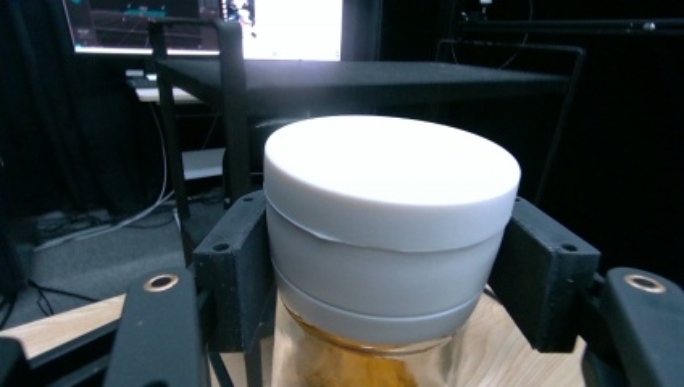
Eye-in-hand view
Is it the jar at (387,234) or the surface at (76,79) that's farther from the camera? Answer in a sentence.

When the jar at (387,234) and the surface at (76,79) are compared by camera distance, the farther is the surface at (76,79).

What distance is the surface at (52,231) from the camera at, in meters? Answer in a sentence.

Relative to the camera, the surface at (52,231) sits at a depth of 1.92 m.

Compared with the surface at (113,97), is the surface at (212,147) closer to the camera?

No

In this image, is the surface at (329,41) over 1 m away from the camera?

Yes

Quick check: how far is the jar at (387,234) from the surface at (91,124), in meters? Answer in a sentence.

As the crow flies, the jar at (387,234) to the surface at (91,124) is 2.25 m.

